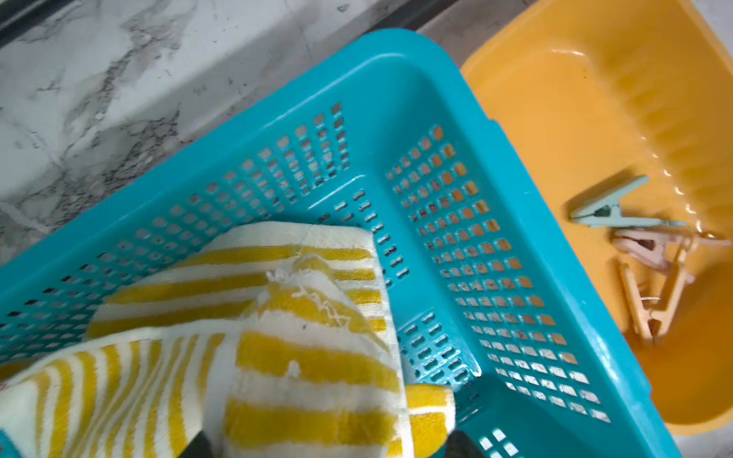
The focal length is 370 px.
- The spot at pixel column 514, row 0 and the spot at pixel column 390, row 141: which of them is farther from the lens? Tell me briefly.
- My answer is the spot at pixel column 514, row 0.
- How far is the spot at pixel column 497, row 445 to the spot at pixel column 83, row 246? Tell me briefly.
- approx 0.239 m
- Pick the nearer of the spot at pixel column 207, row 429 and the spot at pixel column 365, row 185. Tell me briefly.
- The nearer one is the spot at pixel column 207, row 429.
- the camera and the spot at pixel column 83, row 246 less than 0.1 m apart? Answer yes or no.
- no
